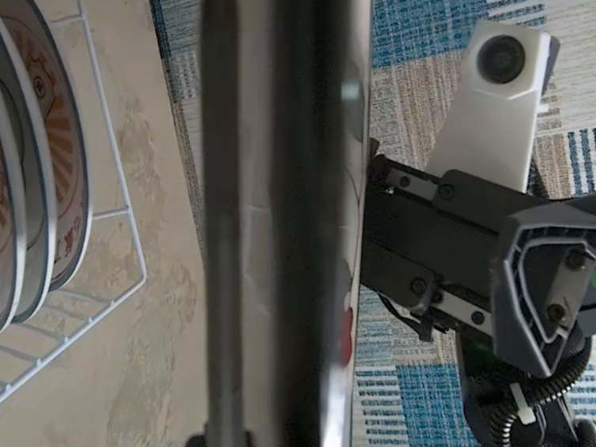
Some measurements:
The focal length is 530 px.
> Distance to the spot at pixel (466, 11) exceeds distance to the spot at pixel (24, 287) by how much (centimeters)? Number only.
42.7
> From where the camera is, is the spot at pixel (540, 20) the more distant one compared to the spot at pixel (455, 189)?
Yes
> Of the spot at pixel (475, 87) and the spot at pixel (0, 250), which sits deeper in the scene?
spot at pixel (475, 87)
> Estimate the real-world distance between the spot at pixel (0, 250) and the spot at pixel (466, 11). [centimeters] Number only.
61.8
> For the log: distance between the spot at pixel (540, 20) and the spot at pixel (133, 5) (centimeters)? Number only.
51.5
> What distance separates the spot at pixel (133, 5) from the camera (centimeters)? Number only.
66.2
